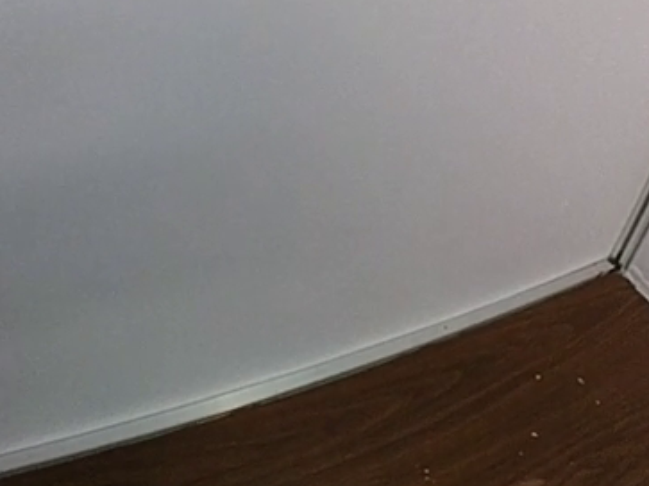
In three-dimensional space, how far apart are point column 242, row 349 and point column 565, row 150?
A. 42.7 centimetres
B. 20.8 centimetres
A. 42.7 centimetres
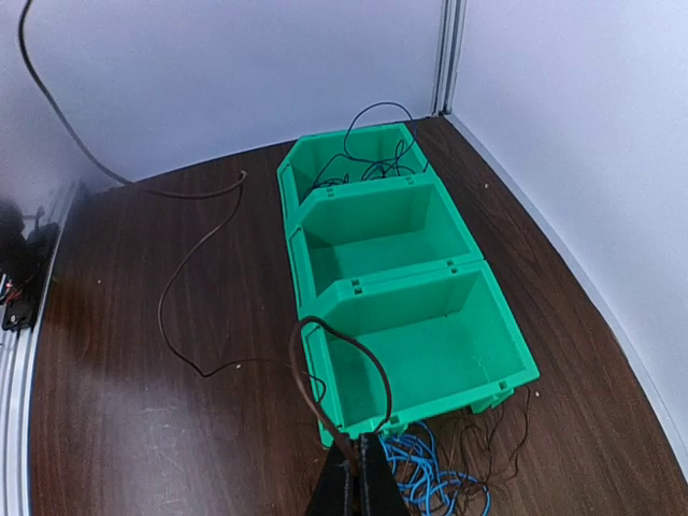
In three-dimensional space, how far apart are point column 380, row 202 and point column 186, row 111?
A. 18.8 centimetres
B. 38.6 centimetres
B. 38.6 centimetres
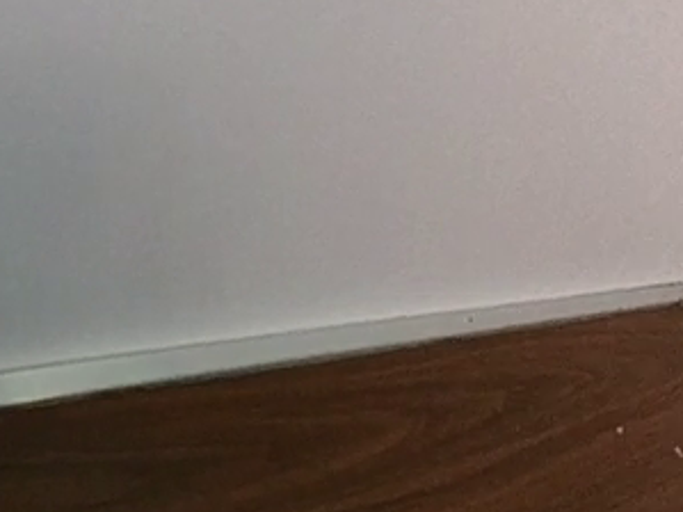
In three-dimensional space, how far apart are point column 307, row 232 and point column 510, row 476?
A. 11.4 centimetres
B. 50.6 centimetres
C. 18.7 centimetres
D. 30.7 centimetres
C. 18.7 centimetres
